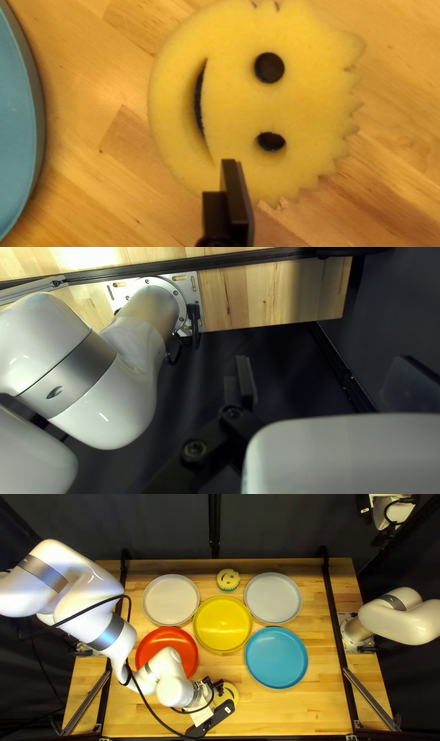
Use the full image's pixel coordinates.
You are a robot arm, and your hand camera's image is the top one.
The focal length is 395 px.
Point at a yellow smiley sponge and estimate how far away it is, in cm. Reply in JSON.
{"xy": [293, 105], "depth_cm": 17.8}
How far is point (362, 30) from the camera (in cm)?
19.3
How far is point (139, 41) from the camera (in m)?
0.229
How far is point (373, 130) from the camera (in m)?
0.206
